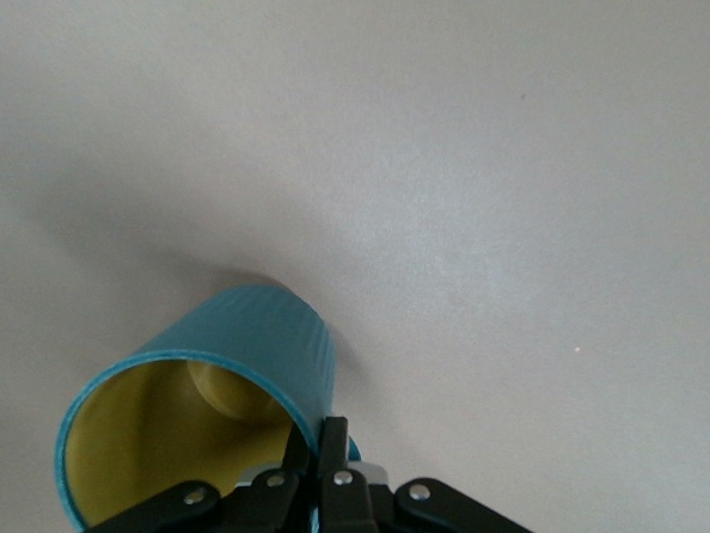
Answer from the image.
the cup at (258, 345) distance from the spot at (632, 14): 9.7 in.
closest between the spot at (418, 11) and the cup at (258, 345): The cup at (258, 345).
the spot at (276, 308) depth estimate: 7.6 in.
